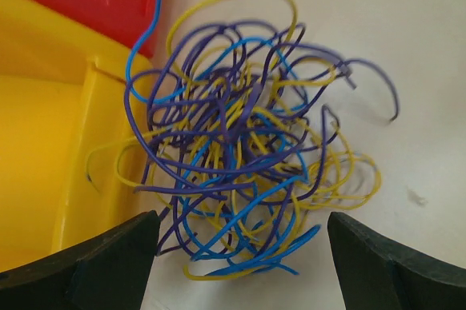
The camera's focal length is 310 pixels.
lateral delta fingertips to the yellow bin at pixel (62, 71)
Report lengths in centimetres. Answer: 9.6 cm to the left
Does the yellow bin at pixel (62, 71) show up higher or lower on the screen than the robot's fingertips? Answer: higher
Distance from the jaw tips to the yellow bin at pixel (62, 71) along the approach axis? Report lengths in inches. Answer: 2.6 in
